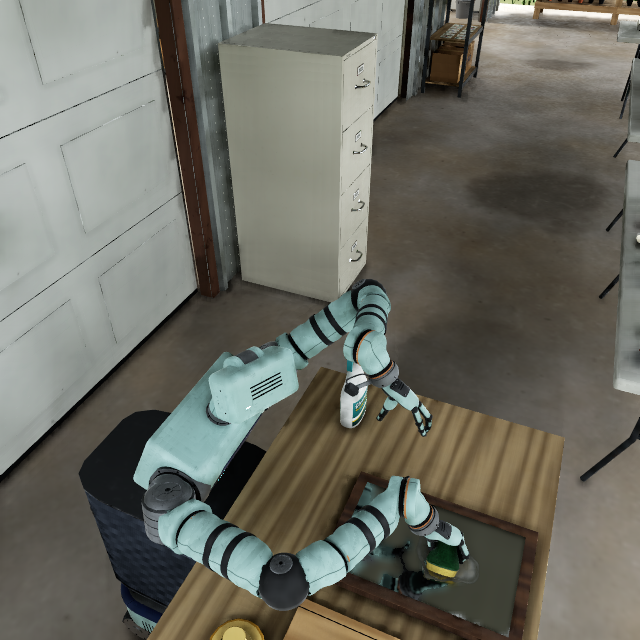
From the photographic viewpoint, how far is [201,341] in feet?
10.075

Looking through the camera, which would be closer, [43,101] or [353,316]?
[353,316]

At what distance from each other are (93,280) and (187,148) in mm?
788

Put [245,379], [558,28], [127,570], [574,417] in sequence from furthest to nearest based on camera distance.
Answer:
1. [558,28]
2. [574,417]
3. [127,570]
4. [245,379]

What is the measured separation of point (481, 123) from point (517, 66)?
2164 mm

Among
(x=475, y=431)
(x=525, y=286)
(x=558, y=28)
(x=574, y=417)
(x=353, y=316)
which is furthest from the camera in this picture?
(x=558, y=28)

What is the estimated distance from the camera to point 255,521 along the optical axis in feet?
4.425

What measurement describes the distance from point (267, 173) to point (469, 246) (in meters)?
1.509

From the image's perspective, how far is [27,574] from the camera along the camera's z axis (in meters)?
2.067

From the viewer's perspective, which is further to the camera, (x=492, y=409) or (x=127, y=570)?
(x=492, y=409)

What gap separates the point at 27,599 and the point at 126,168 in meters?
1.738

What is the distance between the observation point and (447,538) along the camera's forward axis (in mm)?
1177

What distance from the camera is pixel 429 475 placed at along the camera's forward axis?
1.448 metres

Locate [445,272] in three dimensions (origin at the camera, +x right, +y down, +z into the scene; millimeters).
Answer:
(766, -290, 3578)

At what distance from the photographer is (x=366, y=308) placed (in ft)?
4.218

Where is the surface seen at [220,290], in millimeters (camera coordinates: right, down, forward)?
(-583, -173, 3434)

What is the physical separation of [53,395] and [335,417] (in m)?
1.508

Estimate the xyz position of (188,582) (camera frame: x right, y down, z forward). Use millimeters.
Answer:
(-277, 553, 1235)

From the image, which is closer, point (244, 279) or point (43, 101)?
point (43, 101)

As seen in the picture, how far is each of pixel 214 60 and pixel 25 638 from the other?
2510 mm

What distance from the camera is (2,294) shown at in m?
2.157

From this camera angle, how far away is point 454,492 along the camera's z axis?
4.621 feet

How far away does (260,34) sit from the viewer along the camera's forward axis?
284.1 centimetres
